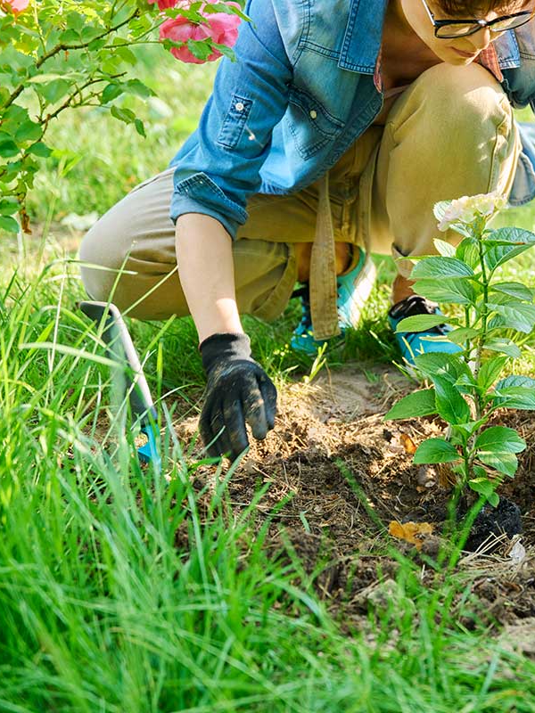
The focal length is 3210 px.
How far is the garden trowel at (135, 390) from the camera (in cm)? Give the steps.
Endpoints: (92, 301), (159, 466)
Real span ≈ 21.2 cm
Span in the image = √((159 - 92)² + (466 - 301)²) = 178 px
Depth = focal length × real span / span in the image = 3210 × 21.2 / 178 = 382.3 cm
